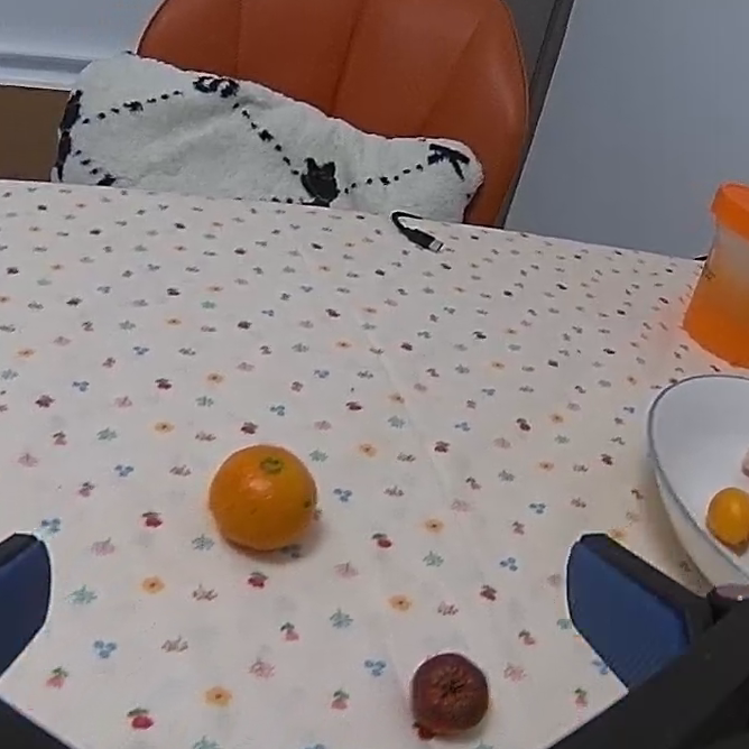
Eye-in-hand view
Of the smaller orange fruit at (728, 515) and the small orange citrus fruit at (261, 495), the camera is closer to the small orange citrus fruit.
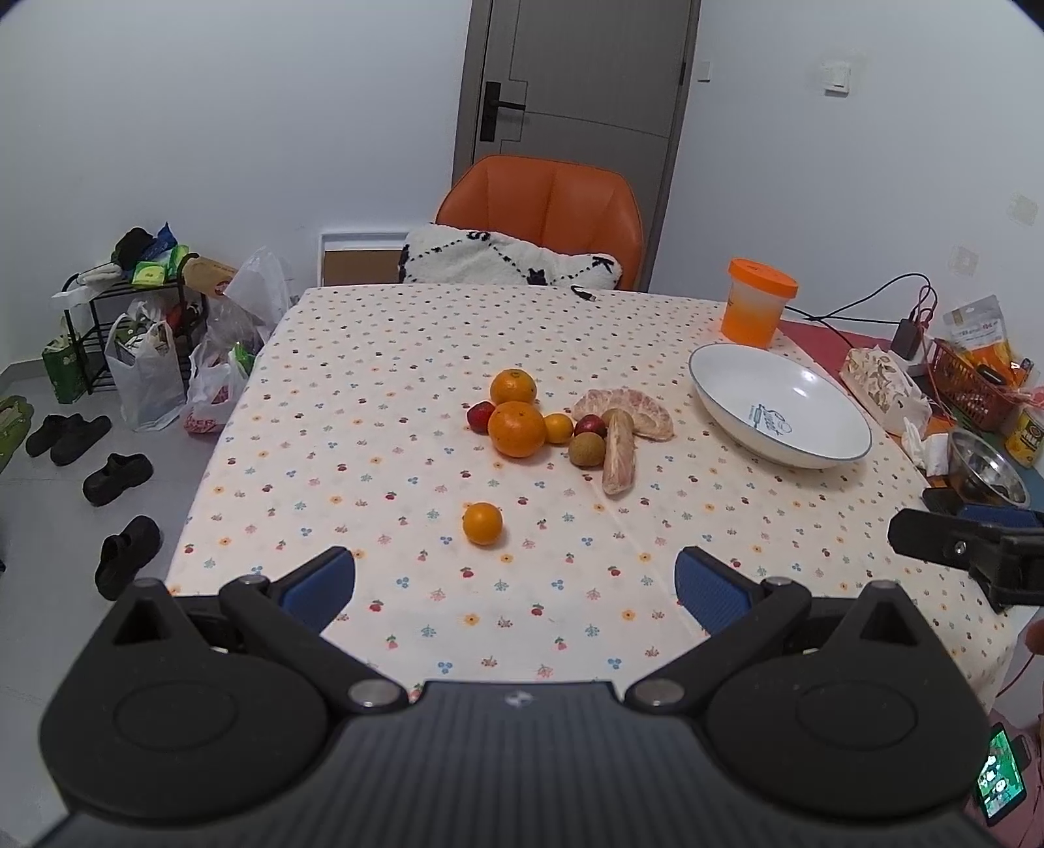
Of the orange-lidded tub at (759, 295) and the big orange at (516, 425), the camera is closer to the big orange.
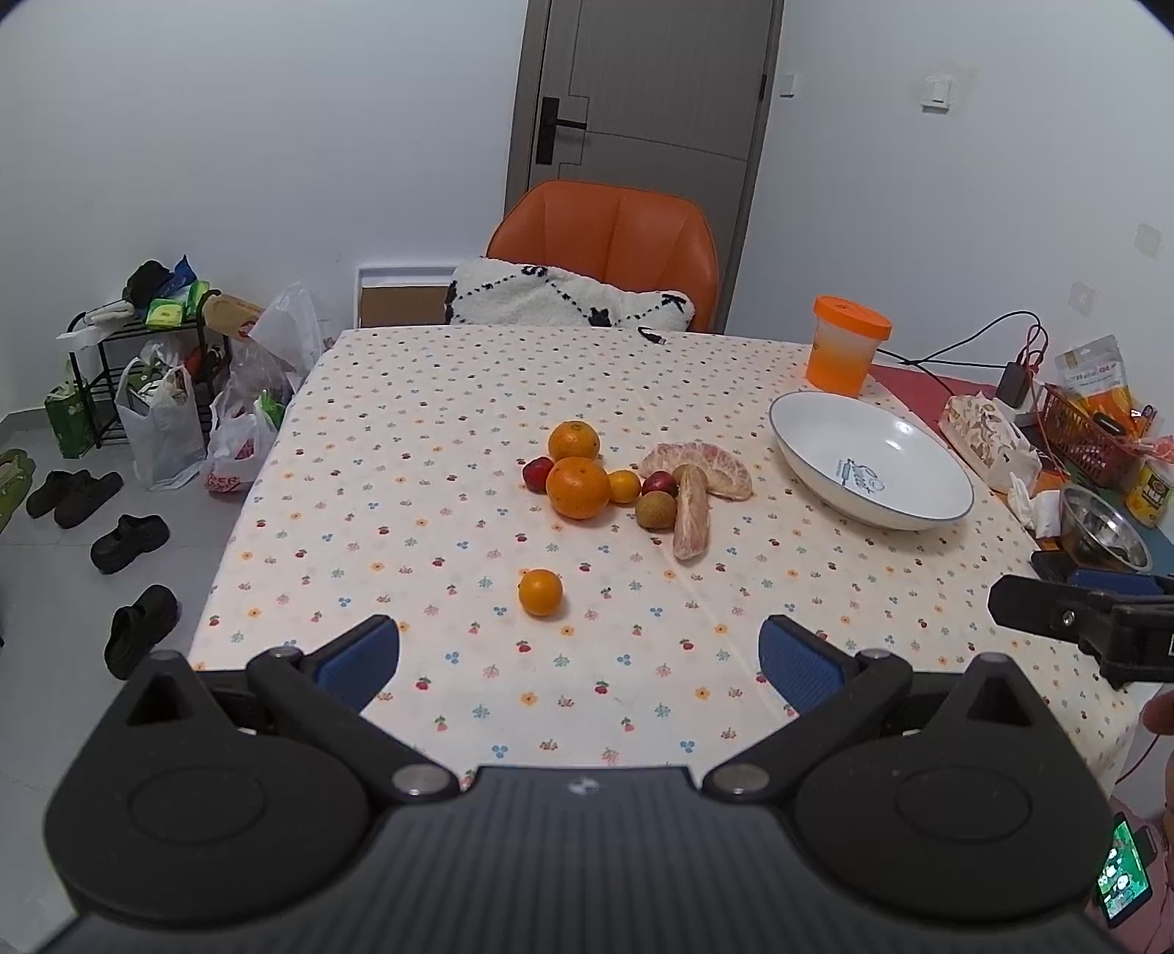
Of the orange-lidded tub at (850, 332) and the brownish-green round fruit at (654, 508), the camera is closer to the brownish-green round fruit.
